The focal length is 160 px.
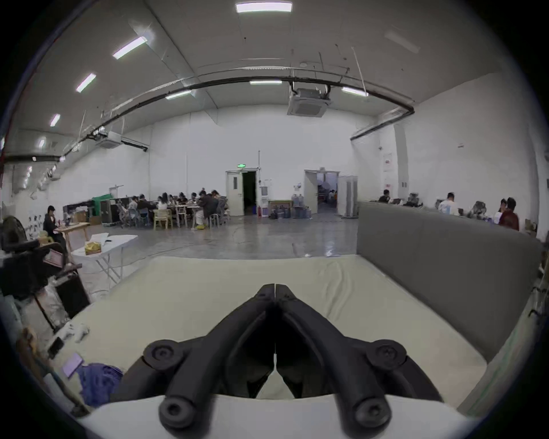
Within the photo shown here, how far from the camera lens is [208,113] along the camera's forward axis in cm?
533.3

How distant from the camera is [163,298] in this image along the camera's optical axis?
736 mm

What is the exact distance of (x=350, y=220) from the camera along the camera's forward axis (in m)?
5.886

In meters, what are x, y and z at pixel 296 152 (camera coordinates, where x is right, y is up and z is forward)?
(1.007, 3.011, 6.870)

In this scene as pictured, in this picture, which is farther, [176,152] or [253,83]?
[176,152]

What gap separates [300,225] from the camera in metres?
5.093

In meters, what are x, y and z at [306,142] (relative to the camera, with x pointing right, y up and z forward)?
(1.479, 3.539, 6.791)

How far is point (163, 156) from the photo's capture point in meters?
6.507

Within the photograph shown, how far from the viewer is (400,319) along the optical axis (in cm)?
52.1

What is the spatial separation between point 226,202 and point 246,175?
2244 mm

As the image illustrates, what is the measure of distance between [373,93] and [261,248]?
4.544 m

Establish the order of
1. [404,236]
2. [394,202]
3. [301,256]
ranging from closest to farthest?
[404,236] < [301,256] < [394,202]

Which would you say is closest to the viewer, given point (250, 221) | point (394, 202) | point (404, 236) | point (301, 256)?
point (404, 236)

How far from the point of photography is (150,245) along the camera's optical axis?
302.5 cm

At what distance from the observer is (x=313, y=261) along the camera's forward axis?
51.31 inches

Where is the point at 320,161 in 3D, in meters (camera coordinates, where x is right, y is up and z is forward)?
(2.089, 2.653, 6.972)

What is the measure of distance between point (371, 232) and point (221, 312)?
1.196 meters

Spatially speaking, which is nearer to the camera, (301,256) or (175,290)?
(175,290)

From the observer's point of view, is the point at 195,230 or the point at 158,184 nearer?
the point at 195,230

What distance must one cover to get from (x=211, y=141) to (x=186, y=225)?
4080 millimetres

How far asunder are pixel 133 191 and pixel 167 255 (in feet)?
24.648

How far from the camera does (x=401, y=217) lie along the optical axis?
0.821m

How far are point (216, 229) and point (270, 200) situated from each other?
3063 mm
